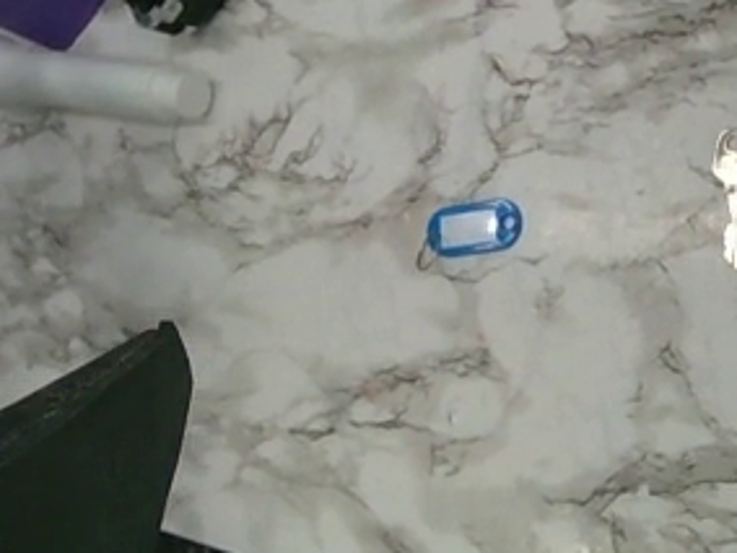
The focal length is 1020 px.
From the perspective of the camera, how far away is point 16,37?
2.220 ft

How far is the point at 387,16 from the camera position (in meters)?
0.497

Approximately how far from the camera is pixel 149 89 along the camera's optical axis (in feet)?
1.885

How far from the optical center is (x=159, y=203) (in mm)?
606

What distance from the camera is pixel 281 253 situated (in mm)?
534

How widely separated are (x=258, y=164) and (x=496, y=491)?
8.72 inches

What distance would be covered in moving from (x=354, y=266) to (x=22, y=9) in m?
0.301

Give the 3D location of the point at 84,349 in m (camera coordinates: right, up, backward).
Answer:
(-0.167, -0.042, -0.645)

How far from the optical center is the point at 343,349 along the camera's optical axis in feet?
1.634

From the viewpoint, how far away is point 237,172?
1.844ft

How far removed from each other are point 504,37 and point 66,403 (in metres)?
0.361

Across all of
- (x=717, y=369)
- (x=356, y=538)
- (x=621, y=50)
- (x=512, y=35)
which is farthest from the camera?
(x=356, y=538)

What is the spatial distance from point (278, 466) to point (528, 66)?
233mm

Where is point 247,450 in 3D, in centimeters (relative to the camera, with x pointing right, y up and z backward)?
(-5.9, -8.8, -53.8)

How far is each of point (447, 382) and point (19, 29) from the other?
0.383 meters

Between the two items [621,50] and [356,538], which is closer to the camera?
[621,50]

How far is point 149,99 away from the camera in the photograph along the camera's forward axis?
57.6 centimetres

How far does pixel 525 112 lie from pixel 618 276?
86 mm

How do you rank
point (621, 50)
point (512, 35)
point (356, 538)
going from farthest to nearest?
point (356, 538) → point (512, 35) → point (621, 50)

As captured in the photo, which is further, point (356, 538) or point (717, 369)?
point (356, 538)

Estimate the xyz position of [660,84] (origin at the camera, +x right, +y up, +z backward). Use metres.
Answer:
(0.117, 0.077, -0.393)

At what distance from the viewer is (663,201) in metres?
0.388
